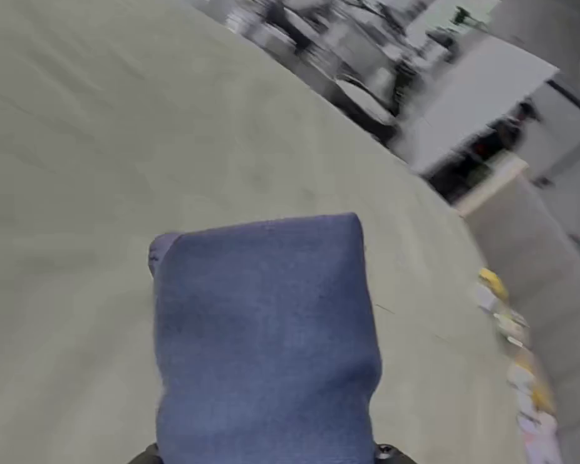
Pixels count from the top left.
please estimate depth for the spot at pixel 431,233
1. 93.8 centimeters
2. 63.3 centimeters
1. 93.8 centimeters
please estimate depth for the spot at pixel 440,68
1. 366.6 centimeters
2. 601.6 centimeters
1. 366.6 centimeters
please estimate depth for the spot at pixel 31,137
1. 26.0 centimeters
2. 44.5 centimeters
1. 26.0 centimeters
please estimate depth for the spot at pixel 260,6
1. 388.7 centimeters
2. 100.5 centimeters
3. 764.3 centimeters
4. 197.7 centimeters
1. 388.7 centimeters
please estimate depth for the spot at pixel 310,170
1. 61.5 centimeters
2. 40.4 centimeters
1. 61.5 centimeters
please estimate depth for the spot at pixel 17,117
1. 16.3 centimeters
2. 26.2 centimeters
2. 26.2 centimeters
